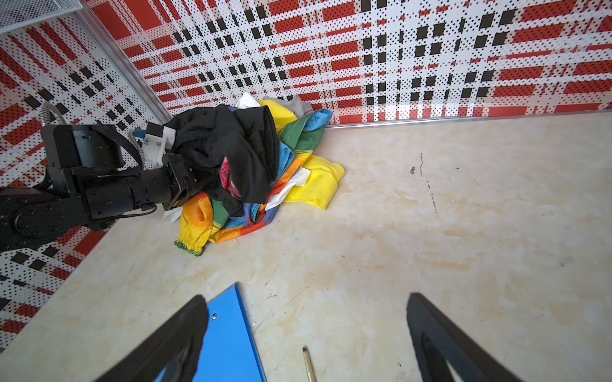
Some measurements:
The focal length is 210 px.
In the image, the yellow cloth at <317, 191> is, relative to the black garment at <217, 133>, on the right.
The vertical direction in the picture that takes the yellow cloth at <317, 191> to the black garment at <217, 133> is up.
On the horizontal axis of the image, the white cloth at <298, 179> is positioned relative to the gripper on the left.
